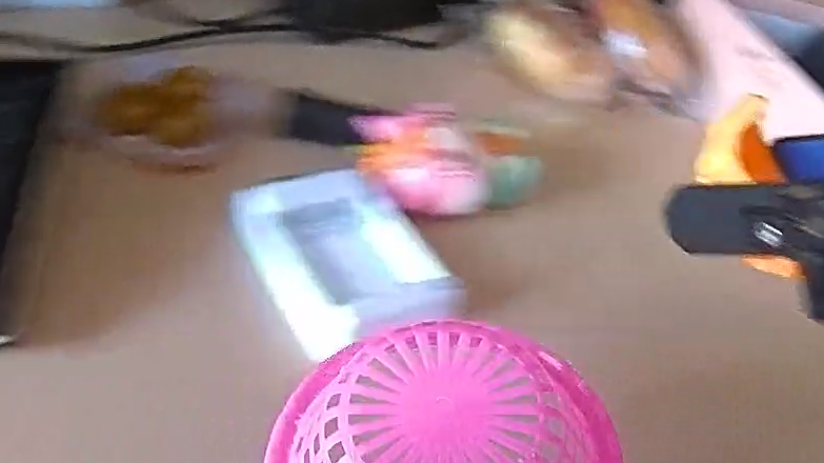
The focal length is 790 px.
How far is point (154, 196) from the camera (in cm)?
28.9
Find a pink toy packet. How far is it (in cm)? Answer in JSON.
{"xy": [425, 161], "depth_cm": 29.5}
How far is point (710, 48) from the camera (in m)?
0.43
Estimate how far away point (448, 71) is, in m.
0.41
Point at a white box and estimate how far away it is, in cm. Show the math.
Pixel: (348, 256)
Edges: (259, 282), (417, 231)
Size in pixels = √((417 − 259)² + (282 − 231)²) = 166 px
Real size ≈ 5.8 cm
Depth = focal length × real size ÷ size in pixels = 790 × 5.8 ÷ 166 = 27.6 cm
